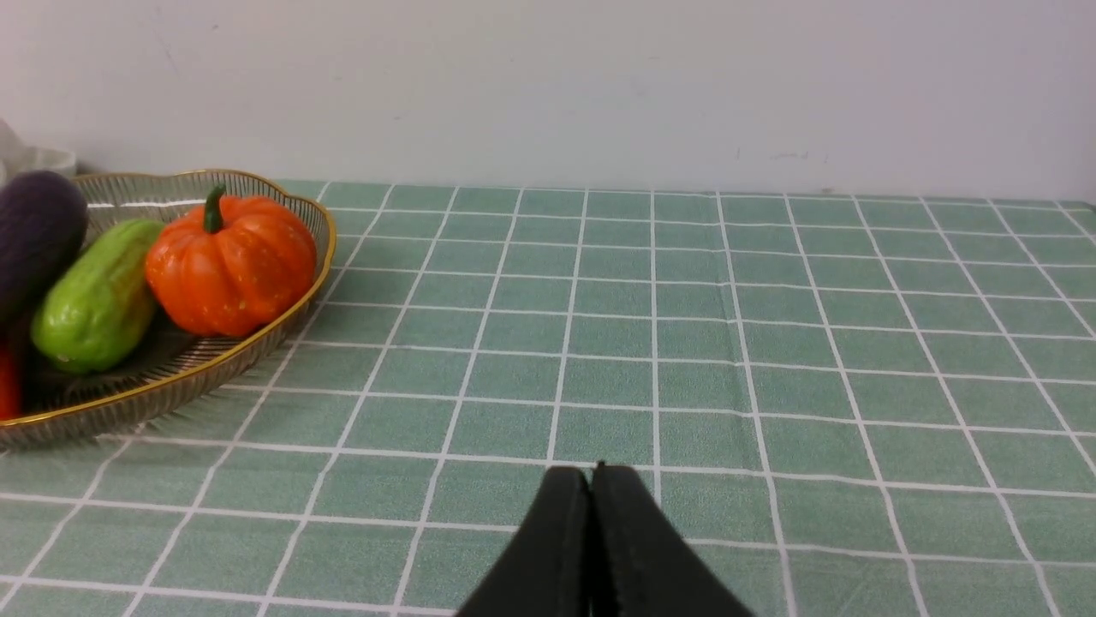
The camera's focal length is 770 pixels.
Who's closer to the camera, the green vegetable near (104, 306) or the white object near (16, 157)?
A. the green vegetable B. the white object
A
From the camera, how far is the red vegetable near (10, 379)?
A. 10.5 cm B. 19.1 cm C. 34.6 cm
C
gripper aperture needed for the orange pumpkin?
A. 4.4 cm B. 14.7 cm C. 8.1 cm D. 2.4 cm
C
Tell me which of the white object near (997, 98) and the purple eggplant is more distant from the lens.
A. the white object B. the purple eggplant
A
